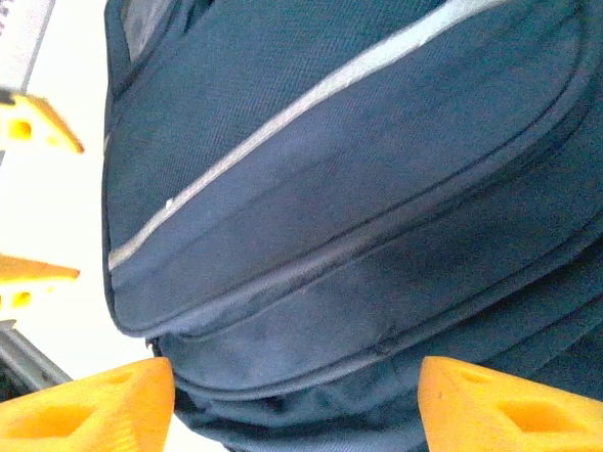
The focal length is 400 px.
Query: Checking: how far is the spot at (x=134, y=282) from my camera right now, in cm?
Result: 19.3cm
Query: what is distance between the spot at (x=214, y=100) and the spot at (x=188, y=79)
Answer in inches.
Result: 1.3in
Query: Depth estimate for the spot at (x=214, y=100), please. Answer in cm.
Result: 18.4cm
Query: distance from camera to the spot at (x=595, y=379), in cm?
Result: 12.8cm
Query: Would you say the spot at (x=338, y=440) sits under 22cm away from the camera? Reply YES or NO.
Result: YES
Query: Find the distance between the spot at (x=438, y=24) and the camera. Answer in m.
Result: 0.130m
